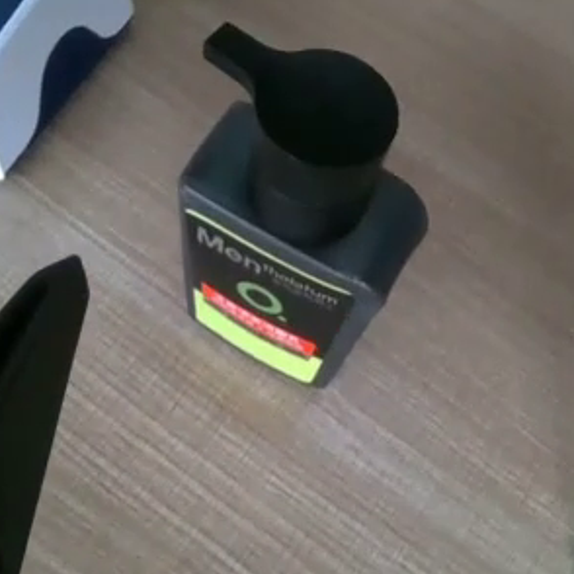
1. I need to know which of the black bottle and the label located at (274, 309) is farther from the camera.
the label
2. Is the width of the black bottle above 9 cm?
nope
